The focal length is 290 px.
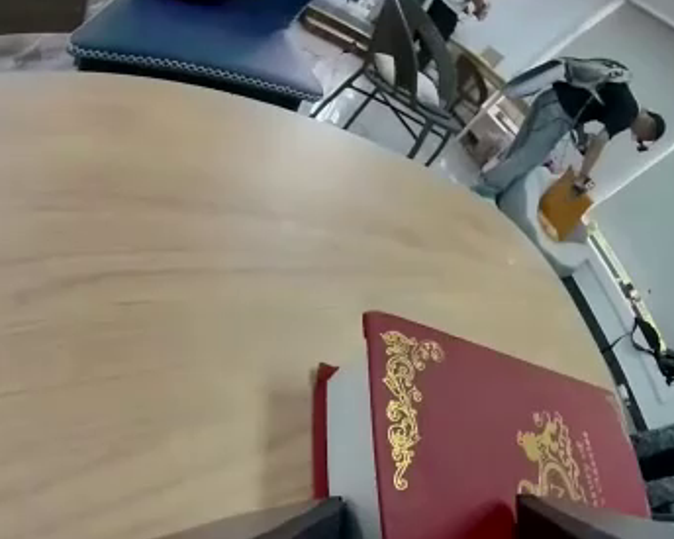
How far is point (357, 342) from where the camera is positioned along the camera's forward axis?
0.17 metres

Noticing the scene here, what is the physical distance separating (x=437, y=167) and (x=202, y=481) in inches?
84.14

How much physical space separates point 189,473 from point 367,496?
70 mm

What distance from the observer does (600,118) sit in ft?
4.48

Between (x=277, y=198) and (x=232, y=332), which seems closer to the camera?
(x=232, y=332)

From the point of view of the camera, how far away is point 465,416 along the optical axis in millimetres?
97

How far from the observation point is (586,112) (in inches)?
55.55

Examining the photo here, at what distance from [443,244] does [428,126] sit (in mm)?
852

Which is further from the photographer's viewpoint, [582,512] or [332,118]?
[332,118]

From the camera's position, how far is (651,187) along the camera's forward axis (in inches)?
65.83

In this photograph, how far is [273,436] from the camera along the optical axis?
0.12 meters

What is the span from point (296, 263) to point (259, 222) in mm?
36

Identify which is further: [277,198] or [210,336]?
[277,198]

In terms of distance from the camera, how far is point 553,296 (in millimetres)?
395

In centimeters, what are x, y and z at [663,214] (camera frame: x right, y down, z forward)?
(253.1, -67.9, 156.4)

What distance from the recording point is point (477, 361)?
12.1 cm

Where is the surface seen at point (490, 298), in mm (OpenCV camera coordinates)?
(156, 25, 278)
